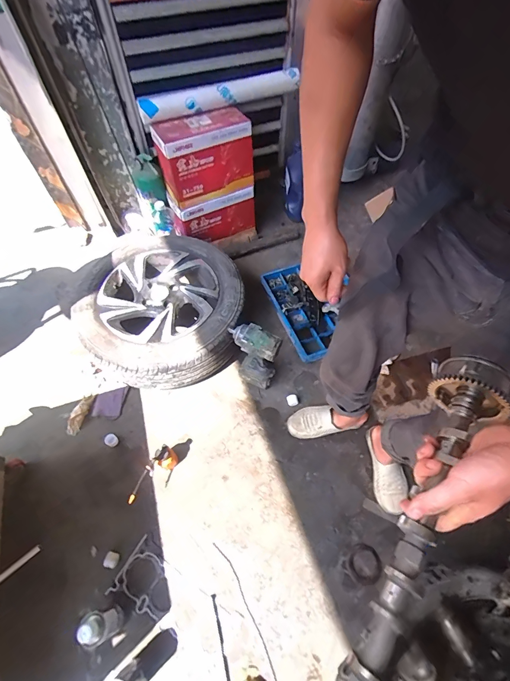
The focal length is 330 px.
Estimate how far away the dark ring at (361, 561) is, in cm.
94.9
